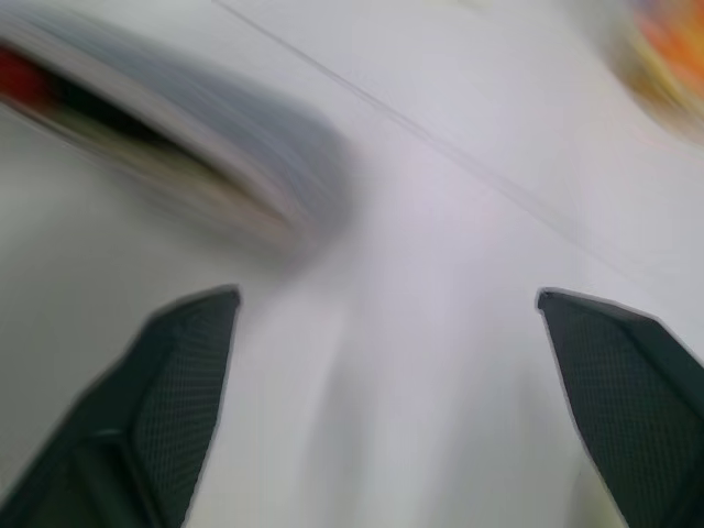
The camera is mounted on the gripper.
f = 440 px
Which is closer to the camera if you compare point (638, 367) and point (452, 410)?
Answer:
point (638, 367)
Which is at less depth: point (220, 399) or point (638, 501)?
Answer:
point (638, 501)
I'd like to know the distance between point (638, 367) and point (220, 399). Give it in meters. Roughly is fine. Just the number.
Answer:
0.08
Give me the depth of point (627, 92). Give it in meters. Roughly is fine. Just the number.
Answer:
0.37
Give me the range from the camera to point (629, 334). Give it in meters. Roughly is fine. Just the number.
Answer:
0.07
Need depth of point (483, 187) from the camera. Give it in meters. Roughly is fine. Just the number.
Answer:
0.26
